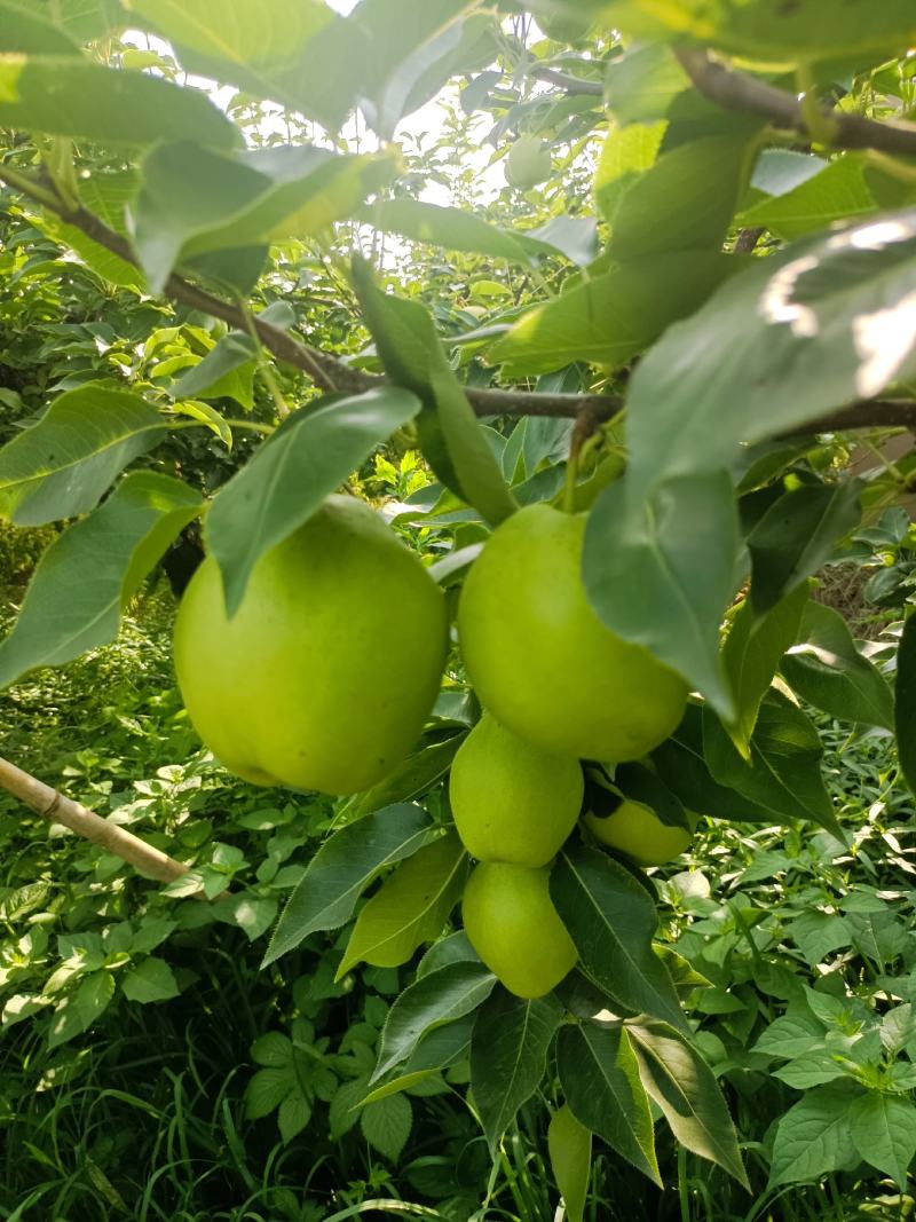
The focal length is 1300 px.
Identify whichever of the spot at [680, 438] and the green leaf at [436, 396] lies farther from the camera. the green leaf at [436, 396]
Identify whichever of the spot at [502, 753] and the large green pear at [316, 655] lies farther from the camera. the spot at [502, 753]
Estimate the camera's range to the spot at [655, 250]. approximately 37.0 centimetres
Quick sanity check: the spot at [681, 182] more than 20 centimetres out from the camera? yes
